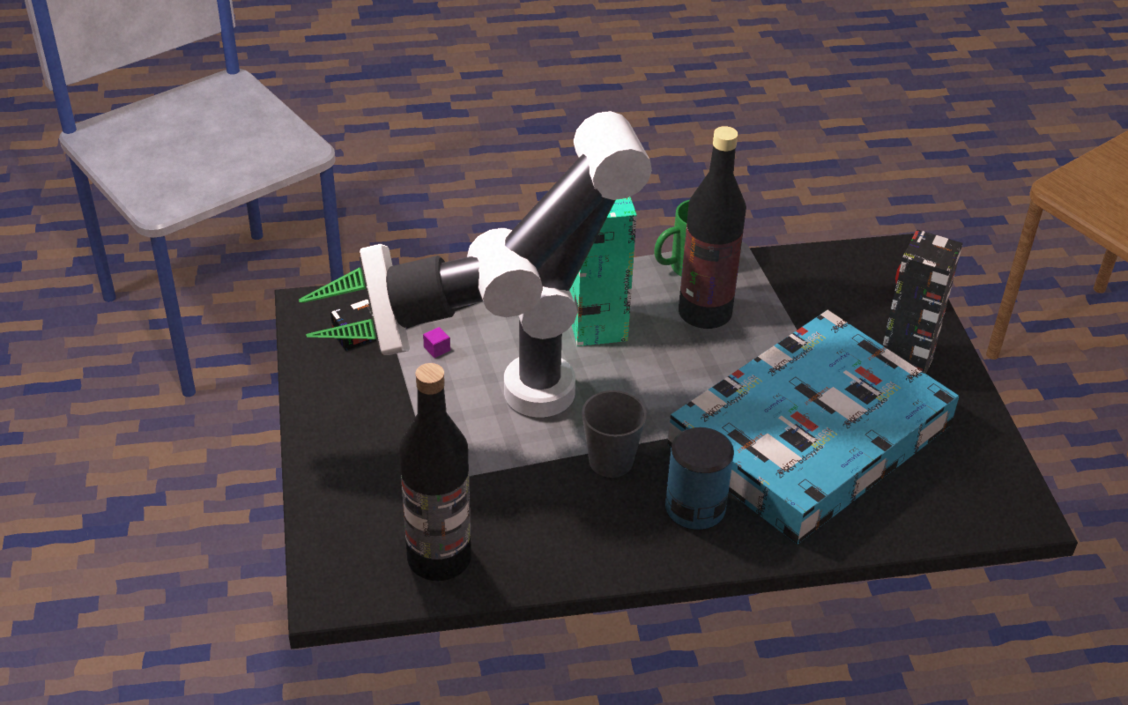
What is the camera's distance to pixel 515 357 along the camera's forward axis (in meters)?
2.06

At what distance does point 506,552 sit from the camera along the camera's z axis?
5.938 ft

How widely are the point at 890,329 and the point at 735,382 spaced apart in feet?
0.74

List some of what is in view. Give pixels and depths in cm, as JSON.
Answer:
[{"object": "bottle", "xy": [713, 240], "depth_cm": 200.0}]

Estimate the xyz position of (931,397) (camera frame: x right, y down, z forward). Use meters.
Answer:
(0.470, 0.058, 1.939)

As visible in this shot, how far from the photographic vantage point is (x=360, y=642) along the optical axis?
277.3cm

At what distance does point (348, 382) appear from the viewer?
2.01 m

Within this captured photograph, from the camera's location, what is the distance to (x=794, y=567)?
1804mm

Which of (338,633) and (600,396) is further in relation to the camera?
(600,396)

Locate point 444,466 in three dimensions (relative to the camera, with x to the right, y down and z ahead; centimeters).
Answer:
(-13.0, 12.4, 164.9)

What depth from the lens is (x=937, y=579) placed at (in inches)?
114.64

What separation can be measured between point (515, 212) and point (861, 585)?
132.6cm

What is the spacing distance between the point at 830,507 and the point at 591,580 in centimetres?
30.6

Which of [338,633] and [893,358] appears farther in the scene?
[893,358]

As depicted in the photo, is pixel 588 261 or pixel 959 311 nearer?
pixel 588 261

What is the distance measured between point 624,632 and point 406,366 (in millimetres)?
969

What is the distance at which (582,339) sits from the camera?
2067 millimetres

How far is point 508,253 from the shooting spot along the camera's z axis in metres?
1.74
